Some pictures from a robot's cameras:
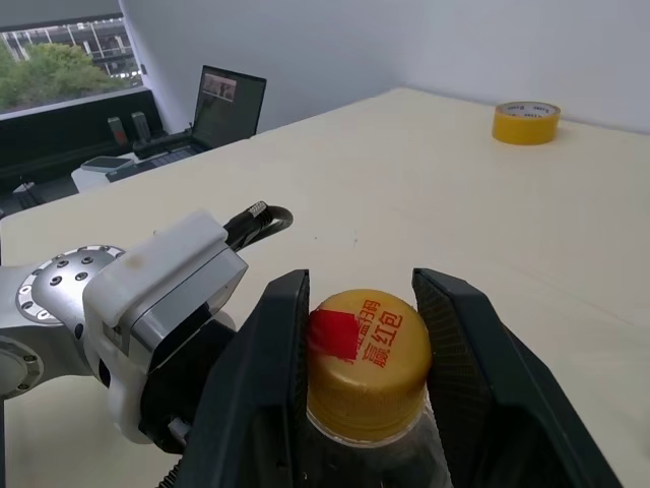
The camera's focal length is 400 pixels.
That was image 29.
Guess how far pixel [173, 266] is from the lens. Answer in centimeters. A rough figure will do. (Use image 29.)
~12 cm.
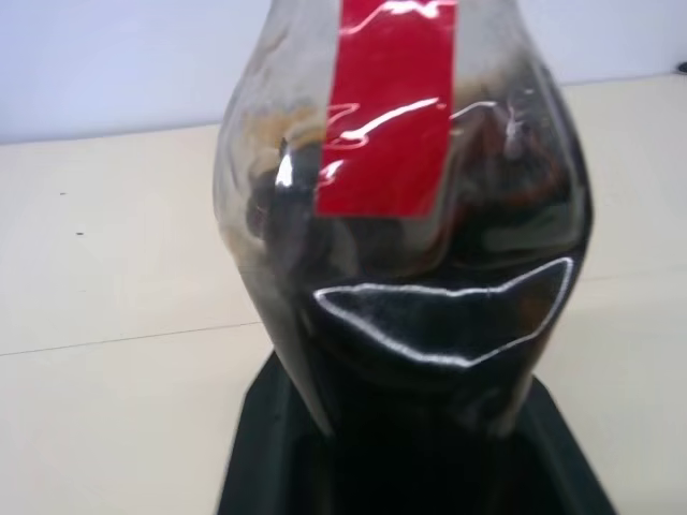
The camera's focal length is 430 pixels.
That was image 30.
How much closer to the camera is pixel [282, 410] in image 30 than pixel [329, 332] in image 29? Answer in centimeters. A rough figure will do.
2 cm.
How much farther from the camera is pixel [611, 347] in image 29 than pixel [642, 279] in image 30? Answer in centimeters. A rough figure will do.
7 cm.
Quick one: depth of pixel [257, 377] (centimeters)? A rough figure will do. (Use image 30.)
~7 cm.
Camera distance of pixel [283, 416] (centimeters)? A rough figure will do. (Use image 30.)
~6 cm.
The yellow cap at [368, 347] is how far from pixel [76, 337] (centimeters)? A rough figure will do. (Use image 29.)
~16 cm.
